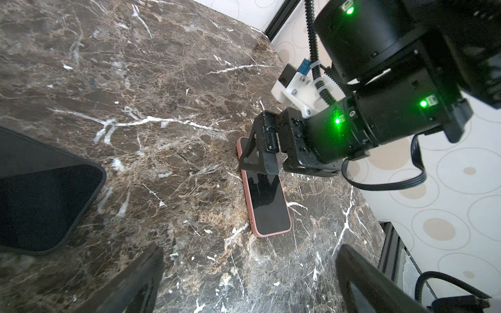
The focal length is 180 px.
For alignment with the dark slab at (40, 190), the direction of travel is left.
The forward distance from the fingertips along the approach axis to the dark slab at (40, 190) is 2 in.
